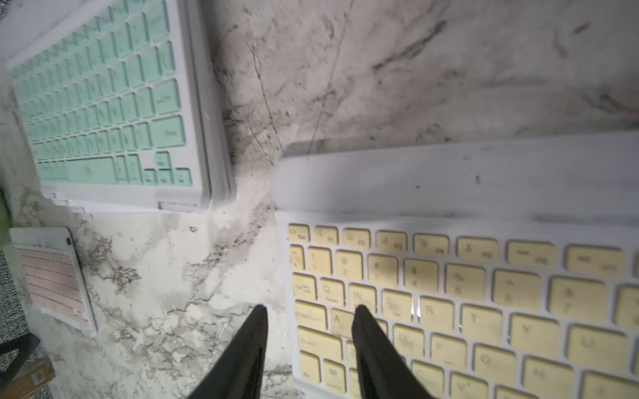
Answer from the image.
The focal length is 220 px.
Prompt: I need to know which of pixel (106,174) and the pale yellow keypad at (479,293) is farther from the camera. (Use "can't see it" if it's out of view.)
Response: Pixel (106,174) lies farther out.

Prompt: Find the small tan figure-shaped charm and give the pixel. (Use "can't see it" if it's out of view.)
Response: can't see it

